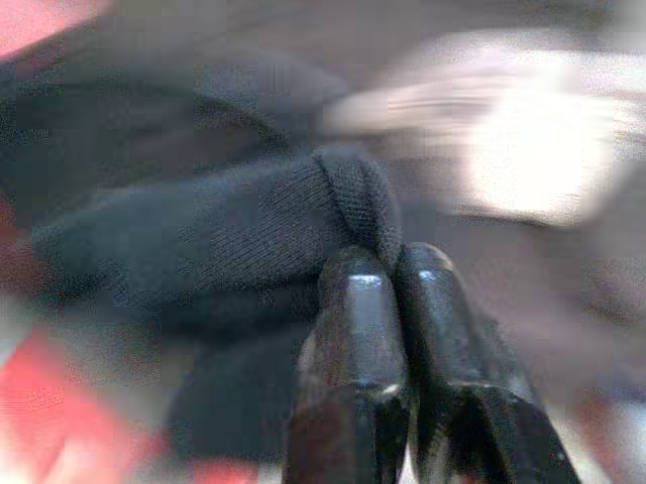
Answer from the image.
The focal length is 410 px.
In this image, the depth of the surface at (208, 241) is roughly 107 mm.
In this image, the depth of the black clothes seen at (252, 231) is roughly 103 mm.
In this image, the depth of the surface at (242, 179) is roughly 110 mm.
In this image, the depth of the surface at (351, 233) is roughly 99 mm.
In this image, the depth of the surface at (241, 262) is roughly 104 mm.
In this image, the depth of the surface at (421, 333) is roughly 66 mm.
